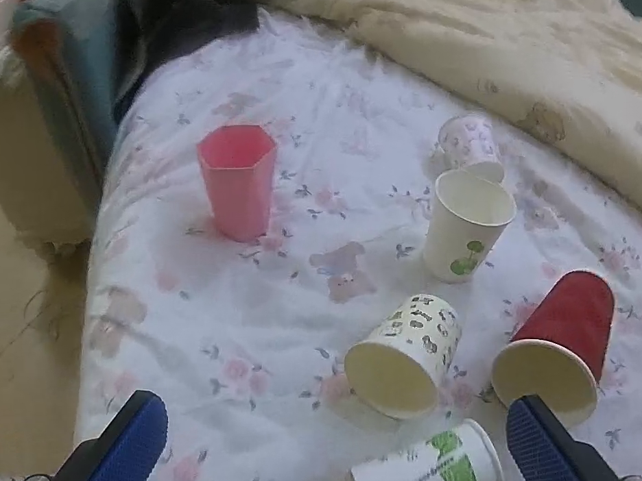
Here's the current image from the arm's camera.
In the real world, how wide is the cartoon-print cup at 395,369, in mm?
~57 millimetres.
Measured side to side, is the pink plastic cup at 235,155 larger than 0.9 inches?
Yep.
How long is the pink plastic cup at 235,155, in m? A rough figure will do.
~0.10 metres.
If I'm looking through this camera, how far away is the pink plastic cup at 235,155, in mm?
~348 millimetres.
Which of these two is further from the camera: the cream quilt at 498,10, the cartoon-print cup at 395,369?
The cream quilt.
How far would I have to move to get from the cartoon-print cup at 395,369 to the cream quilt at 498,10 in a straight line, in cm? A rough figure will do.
~73 centimetres.
